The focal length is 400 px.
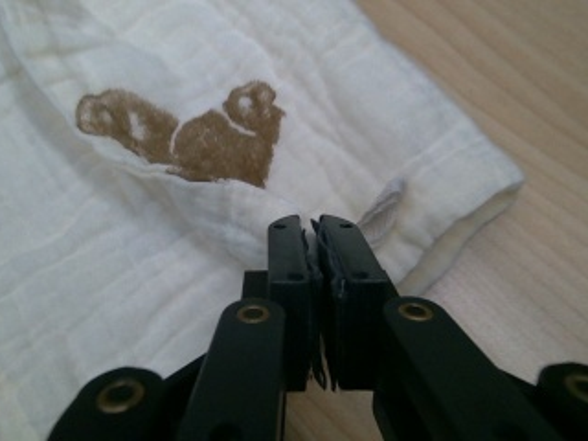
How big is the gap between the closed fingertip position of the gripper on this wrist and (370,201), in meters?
0.024

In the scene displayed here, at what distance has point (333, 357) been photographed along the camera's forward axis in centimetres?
8.0

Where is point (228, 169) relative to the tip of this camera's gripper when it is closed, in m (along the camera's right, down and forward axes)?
(-0.024, -0.024, 0.012)

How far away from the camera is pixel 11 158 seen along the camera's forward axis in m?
0.124

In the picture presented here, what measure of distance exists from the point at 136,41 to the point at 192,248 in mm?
95

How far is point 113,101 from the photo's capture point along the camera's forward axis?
0.452 ft

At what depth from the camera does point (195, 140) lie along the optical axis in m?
0.133

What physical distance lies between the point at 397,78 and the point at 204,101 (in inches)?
2.78

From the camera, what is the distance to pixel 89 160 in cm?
12.6

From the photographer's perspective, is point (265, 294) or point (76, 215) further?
point (76, 215)

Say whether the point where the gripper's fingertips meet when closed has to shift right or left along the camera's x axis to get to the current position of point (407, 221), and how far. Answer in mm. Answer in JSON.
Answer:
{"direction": "right", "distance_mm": 28}

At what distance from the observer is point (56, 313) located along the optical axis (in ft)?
0.335

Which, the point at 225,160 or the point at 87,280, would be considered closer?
the point at 87,280

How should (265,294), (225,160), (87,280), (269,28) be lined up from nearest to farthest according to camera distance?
(265,294)
(87,280)
(225,160)
(269,28)

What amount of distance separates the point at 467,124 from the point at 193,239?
10.2 cm

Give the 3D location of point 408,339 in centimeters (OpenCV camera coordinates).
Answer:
(1.8, 1.9, 6.4)

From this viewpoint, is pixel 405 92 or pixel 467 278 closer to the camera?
pixel 467 278

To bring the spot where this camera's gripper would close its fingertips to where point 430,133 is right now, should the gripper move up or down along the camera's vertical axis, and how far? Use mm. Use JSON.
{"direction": "up", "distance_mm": 39}

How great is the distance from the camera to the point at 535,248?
127mm

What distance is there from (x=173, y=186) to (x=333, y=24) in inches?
3.61

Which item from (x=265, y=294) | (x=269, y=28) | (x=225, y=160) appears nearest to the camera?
(x=265, y=294)

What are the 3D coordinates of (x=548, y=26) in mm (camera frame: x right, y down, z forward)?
(101, -77, 163)

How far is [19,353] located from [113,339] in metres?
0.036

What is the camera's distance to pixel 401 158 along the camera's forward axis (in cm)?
13.6

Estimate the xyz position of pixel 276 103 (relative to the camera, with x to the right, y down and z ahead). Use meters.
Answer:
(-0.006, -0.041, 0.139)

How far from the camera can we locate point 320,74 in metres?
0.149

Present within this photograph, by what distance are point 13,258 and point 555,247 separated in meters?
0.168
